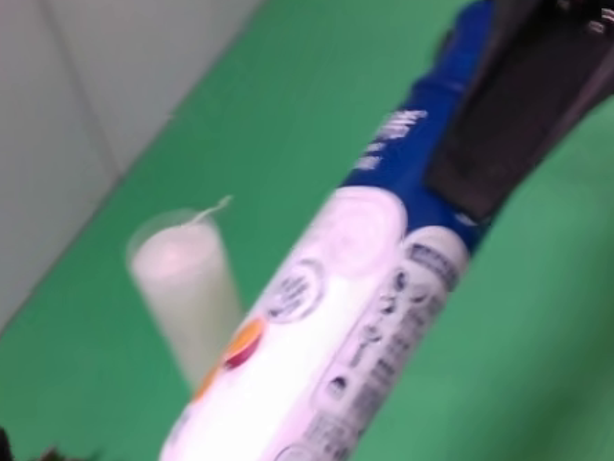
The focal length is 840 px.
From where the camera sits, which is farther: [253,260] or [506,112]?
[253,260]

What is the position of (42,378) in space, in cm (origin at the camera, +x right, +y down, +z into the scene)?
(-17.6, 9.8, 55.0)

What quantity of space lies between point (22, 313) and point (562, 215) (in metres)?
0.39

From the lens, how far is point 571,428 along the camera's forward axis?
433mm

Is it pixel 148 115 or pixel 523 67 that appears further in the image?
pixel 148 115

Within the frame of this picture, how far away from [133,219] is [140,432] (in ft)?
0.71

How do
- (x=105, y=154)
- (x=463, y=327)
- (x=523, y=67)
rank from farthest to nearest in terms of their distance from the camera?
1. (x=105, y=154)
2. (x=463, y=327)
3. (x=523, y=67)

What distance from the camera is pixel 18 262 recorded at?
25.09 inches

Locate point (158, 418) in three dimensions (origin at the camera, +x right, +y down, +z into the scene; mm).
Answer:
(-88, 112, 493)

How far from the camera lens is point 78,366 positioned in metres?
0.55

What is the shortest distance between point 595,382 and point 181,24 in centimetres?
47.5

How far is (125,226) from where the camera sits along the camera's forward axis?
2.161 ft

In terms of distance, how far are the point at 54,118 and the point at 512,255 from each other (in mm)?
356

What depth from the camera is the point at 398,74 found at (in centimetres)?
71.6

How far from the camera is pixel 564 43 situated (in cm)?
25.0

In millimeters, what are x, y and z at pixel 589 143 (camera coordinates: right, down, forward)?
(184, -56, 566)

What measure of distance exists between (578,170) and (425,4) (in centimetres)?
27.9

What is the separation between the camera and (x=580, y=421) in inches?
17.08

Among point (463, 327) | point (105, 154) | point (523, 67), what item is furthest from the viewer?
point (105, 154)

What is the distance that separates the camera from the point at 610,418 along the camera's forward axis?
431mm

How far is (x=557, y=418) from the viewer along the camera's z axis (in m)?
0.44

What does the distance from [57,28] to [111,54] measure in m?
0.06

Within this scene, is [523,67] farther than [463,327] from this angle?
No
